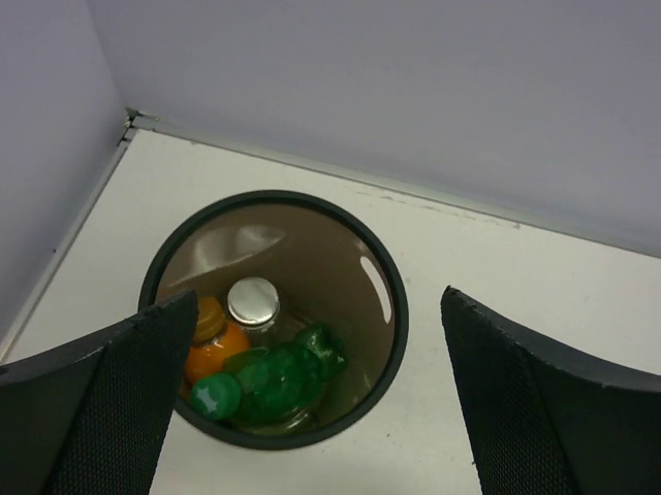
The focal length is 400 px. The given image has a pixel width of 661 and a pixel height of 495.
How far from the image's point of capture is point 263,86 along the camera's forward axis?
0.583 meters

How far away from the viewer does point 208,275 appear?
35.4cm

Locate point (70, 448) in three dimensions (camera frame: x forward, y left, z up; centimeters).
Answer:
(8.1, 5.4, -4.0)

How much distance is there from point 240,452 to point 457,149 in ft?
1.695

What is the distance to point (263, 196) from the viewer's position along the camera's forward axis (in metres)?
0.328

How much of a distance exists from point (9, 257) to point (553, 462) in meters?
0.596

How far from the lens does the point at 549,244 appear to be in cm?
68.7

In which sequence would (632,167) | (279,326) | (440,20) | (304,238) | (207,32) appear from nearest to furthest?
(304,238) < (279,326) < (440,20) < (207,32) < (632,167)

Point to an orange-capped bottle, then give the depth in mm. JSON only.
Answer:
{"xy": [212, 352], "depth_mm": 353}

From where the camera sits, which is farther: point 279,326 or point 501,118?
point 501,118

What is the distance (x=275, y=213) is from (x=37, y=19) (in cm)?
37.5

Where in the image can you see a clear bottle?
[253, 301]

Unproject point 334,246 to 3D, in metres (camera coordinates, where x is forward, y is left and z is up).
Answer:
(0.359, 0.003, 0.003)

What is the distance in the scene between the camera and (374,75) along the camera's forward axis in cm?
53.9

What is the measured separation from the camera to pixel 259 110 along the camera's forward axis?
2.049ft

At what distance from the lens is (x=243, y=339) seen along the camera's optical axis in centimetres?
37.4

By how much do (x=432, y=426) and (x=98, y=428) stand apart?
48.8cm

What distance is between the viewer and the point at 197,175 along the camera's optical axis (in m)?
0.627

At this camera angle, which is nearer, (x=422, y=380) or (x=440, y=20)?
(x=440, y=20)
